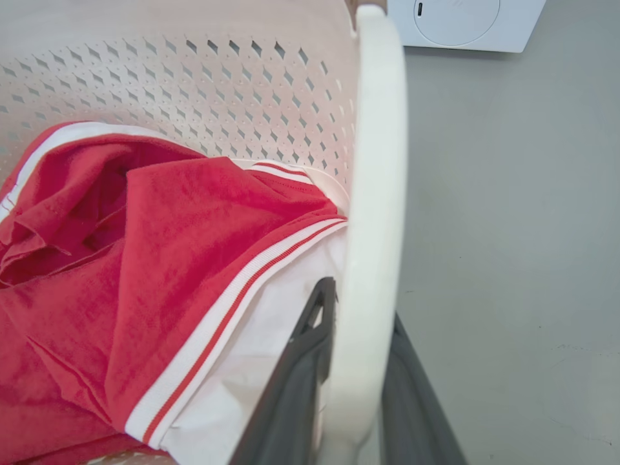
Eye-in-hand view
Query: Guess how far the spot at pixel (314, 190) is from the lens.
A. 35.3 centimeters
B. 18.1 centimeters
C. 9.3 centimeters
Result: B
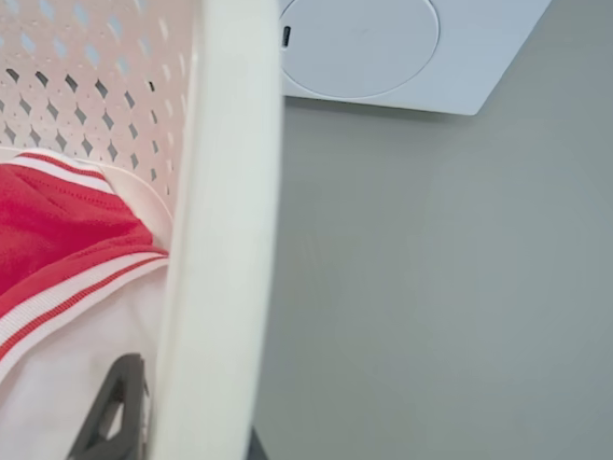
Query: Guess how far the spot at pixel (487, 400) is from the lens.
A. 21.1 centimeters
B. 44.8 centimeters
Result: A
